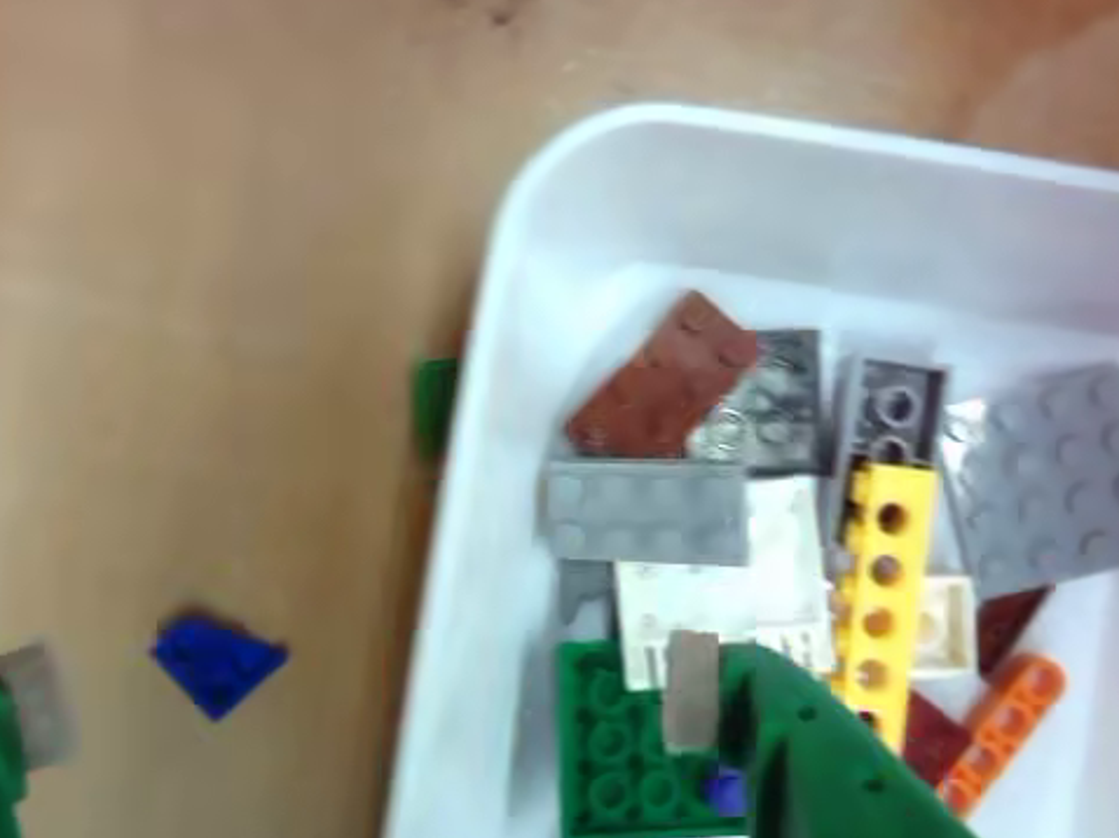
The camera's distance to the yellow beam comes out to 17.1 centimetres.
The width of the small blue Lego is 2.5 centimetres.
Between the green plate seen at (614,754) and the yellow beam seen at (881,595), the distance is 6.5 centimetres.
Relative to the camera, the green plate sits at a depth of 16.9 centimetres.
